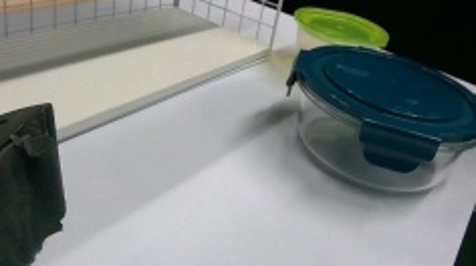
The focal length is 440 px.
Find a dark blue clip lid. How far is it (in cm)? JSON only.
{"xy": [386, 107], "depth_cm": 30.7}
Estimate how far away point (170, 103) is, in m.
0.385
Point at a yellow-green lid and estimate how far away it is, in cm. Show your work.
Pixel: (337, 25)
Edge pixels: (297, 20), (388, 38)
Apparent size = sqrt((388 - 297)^2 + (38 - 20)^2) = 93 px
Physical size ≈ 10.0 cm
Distance = focal length * physical size / apparent size = 440 * 10.0 / 93 = 47.3 cm
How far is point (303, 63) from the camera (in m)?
0.352
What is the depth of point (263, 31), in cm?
59.7
